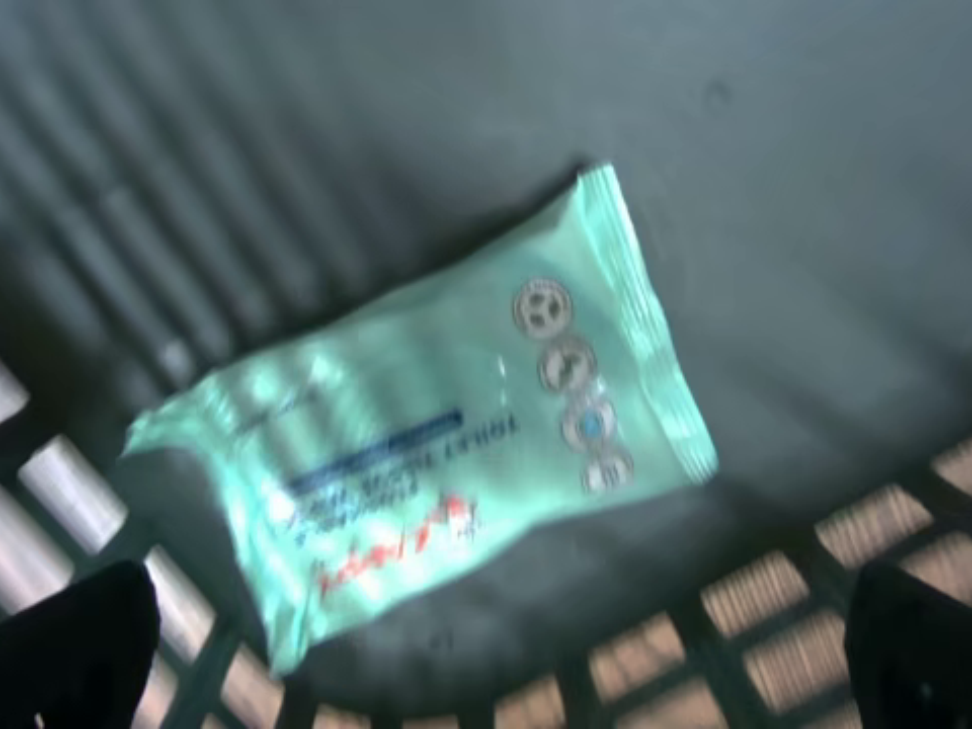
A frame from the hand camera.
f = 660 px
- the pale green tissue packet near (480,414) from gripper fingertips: 7 cm.
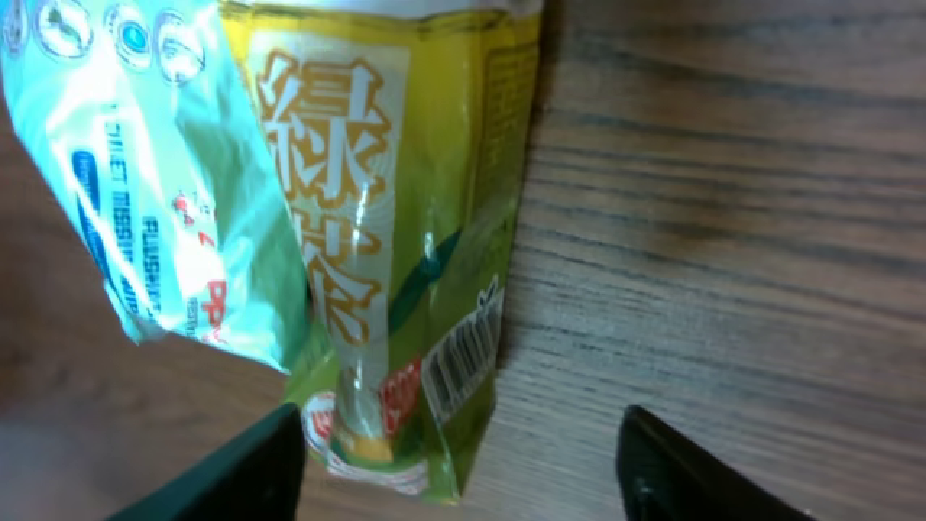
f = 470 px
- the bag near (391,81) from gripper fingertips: 7 cm.
